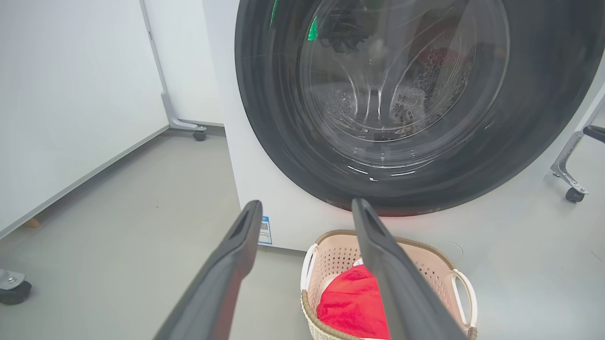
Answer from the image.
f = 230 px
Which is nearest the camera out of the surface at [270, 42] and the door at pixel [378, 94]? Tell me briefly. The surface at [270, 42].
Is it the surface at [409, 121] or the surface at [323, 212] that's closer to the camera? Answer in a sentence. The surface at [409, 121] is in front.
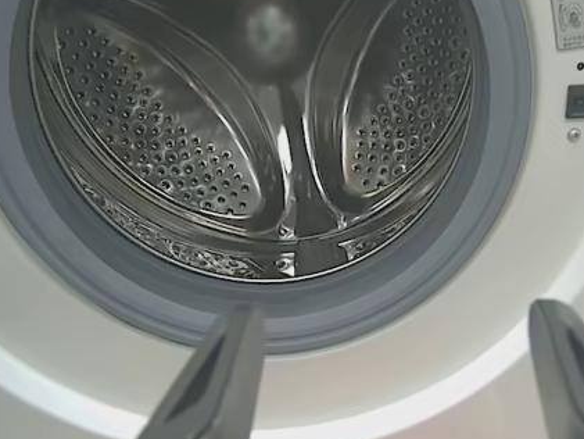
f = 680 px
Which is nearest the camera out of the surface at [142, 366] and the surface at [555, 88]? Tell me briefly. The surface at [555, 88].
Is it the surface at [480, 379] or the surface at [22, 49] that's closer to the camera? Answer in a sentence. The surface at [22, 49] is in front.
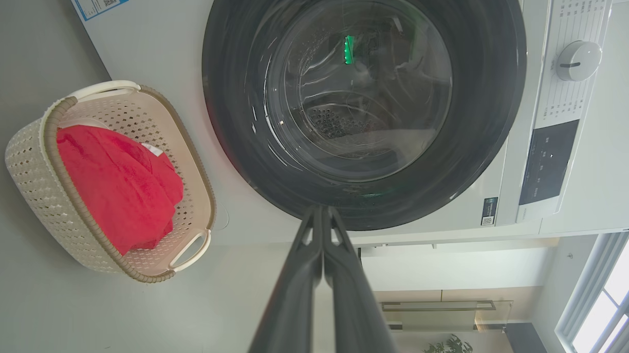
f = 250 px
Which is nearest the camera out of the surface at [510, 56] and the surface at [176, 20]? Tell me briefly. The surface at [510, 56].
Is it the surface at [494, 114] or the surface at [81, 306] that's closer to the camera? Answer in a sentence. The surface at [494, 114] is in front.
